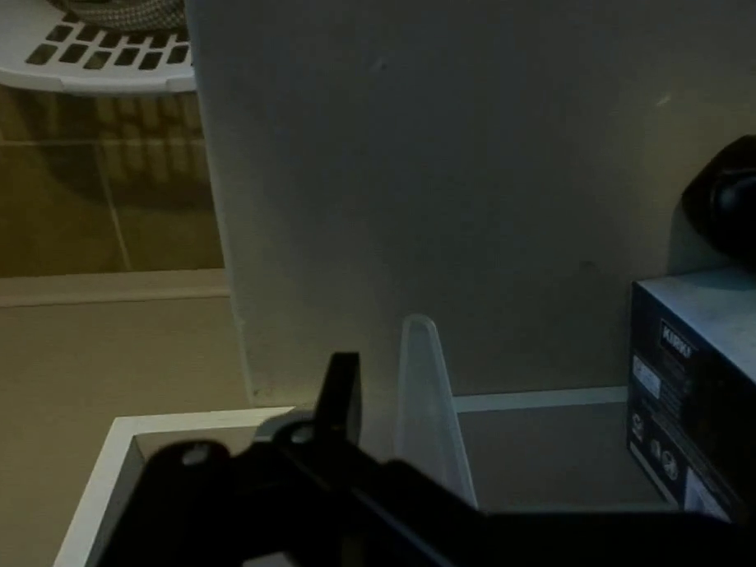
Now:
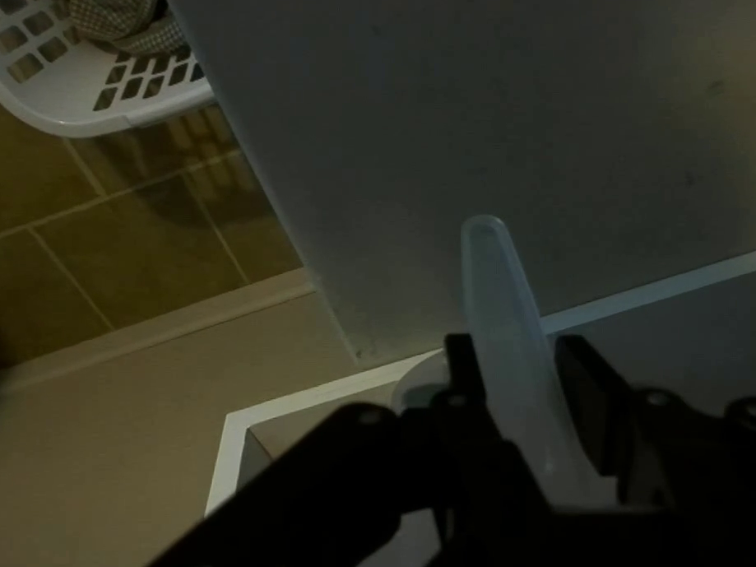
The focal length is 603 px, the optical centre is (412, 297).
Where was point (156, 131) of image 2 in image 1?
[82, 98]
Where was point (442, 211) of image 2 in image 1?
[364, 297]
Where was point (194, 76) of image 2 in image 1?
[143, 65]
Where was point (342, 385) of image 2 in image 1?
[236, 416]
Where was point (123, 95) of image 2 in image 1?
[62, 57]
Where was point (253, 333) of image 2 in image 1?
[120, 322]
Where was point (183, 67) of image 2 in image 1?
[134, 51]
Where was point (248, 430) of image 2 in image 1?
[134, 438]
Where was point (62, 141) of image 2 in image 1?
out of view
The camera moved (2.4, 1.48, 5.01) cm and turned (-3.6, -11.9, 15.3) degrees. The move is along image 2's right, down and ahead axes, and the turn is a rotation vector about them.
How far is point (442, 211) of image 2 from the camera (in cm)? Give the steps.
In image 1: (364, 297)
Lens distortion: small
Without the rotation = (364, 297) rotated by (3.6, 11.9, -15.3) degrees = (485, 255)
Parallax in y = 255 − 211 = 44 px
Pixels from centre = 255 − 297 = -42 px
Depth = (focal length × move down − pixels from centre × move ahead) / parallax = (603 × 1.48 − (-42) × 5.01) / 44 = (892.44 − (-210.42)) / 44 = 1102.86 / 44 = 25.1 cm
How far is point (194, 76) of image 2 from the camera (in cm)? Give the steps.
In image 1: (143, 65)
Lens distortion: small
Without the rotation = (143, 65) rotated by (3.6, 11.9, -15.3) degrees = (225, 100)
Parallax in x = 225 − 194 = 31 px
Pixels from centre = 225 − 412 = -187 px
Depth = (focal length × move right − pixels from centre × move ahead) / parallax = (603 × 2.4 − (-187) × 5.01) / 31 = (1447.2 − (-936.87)) / 31 = 2384.07 / 31 = 76.9 cm
